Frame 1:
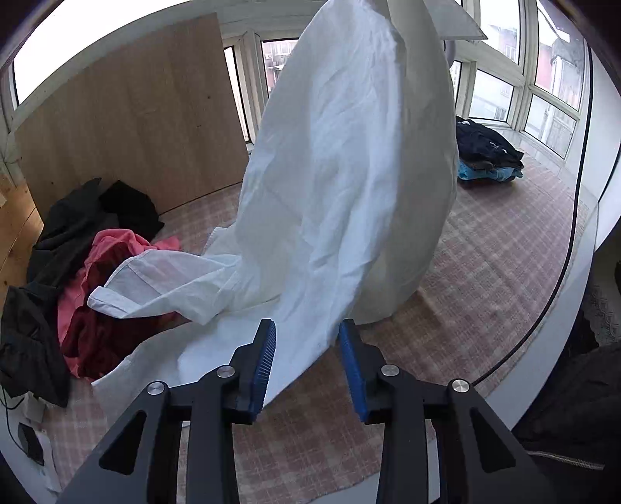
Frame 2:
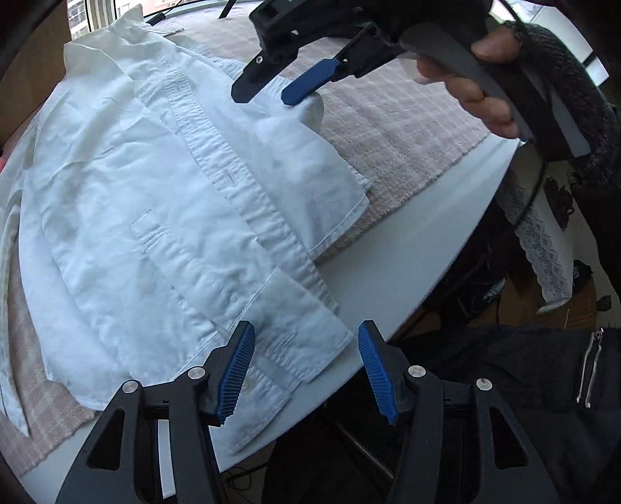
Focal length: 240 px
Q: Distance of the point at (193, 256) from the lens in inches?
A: 4.9
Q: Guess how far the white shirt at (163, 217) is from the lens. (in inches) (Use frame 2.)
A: 5.0
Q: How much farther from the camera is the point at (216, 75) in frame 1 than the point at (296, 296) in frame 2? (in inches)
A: 7.7
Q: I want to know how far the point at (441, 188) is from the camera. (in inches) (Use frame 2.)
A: 8.1
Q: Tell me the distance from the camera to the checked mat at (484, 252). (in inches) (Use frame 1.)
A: 12.7
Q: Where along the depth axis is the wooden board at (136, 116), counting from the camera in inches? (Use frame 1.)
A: 11.8
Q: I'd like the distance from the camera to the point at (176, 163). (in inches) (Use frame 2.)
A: 5.4
